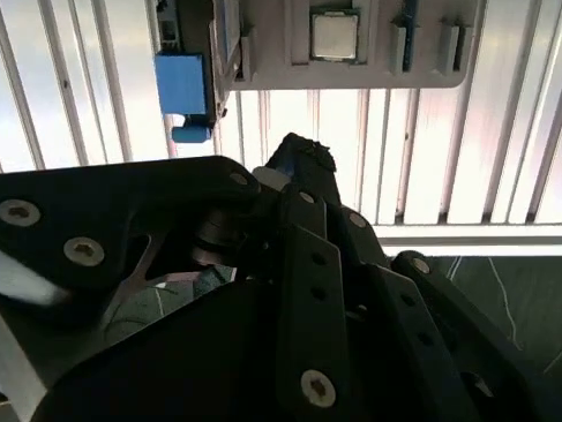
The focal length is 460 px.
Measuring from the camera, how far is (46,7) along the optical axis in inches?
13.01

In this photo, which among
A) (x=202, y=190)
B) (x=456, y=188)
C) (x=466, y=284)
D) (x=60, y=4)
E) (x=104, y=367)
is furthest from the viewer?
(x=466, y=284)

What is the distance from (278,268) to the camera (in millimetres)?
92

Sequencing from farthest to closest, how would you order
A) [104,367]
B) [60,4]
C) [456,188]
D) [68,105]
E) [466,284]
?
1. [466,284]
2. [456,188]
3. [68,105]
4. [60,4]
5. [104,367]

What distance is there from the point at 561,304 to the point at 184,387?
176.9 cm

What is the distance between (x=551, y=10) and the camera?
32.8cm

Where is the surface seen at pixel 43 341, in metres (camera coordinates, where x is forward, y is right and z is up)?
(0.068, -0.035, -0.020)

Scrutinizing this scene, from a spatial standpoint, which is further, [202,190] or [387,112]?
[387,112]

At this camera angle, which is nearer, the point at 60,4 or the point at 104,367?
the point at 104,367

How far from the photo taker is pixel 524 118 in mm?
371

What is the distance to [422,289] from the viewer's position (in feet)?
0.372

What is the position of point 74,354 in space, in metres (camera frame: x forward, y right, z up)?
(0.069, -0.031, -0.022)

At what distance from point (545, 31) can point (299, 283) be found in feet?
1.149

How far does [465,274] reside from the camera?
4.894 feet

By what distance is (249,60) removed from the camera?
1.015ft

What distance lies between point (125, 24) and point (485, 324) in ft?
1.073

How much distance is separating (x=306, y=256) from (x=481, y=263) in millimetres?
1526

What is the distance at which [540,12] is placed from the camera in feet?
1.078

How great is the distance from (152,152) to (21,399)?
340mm

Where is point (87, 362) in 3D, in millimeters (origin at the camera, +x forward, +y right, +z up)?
(62, -26, -21)

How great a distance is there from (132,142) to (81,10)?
108 mm

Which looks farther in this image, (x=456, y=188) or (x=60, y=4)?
(x=456, y=188)

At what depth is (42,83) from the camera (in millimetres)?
359
